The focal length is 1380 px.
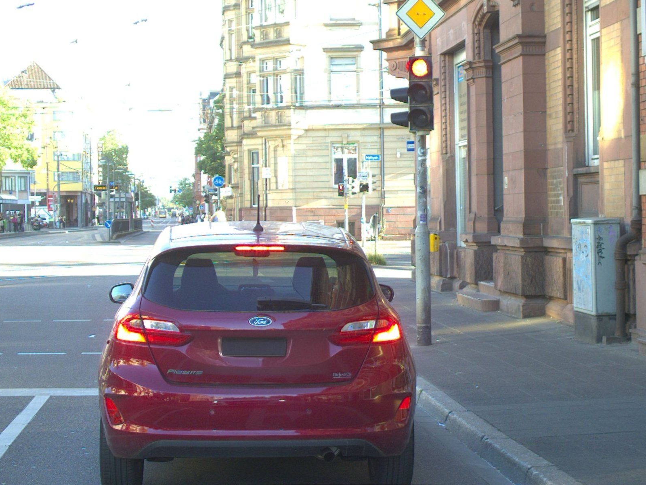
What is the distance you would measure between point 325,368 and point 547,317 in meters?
10.7

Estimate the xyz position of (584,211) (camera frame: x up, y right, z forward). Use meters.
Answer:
(0.37, 3.11, 16.45)

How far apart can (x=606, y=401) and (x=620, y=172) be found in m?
4.86

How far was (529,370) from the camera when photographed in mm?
12486

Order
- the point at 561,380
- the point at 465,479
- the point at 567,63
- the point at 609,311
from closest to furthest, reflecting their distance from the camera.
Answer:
the point at 465,479, the point at 561,380, the point at 609,311, the point at 567,63

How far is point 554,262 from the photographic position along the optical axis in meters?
17.3

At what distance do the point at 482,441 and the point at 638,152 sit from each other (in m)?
5.96

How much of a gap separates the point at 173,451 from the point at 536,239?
1101 cm

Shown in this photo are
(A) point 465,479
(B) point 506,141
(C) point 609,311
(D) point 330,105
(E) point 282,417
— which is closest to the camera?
(E) point 282,417

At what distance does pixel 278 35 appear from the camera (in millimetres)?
65917

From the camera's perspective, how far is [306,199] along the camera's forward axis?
215 feet

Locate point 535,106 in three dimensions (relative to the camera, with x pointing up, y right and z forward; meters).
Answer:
(1.69, 2.68, 17.35)

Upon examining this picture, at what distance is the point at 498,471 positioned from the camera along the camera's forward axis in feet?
27.7

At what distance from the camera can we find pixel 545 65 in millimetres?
17373

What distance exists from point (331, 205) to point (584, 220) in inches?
1935

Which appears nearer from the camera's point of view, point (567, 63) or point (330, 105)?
point (567, 63)

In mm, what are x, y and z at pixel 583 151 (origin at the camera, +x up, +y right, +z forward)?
(1076, 3102, 16462)

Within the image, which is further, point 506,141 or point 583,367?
point 506,141

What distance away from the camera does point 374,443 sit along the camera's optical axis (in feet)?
22.9

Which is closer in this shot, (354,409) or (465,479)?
(354,409)

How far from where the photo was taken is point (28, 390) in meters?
11.9

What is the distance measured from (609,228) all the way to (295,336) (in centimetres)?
781

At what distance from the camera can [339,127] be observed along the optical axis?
6549 cm
